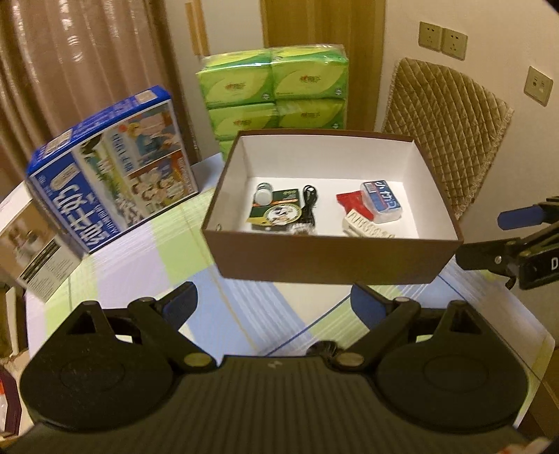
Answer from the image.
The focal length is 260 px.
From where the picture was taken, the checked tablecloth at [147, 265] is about 0.430 m away.
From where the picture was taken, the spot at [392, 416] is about 0.038 m away.
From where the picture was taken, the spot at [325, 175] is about 0.539 m away.
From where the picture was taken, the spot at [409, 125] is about 0.785 m away.
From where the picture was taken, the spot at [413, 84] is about 0.691 m away.
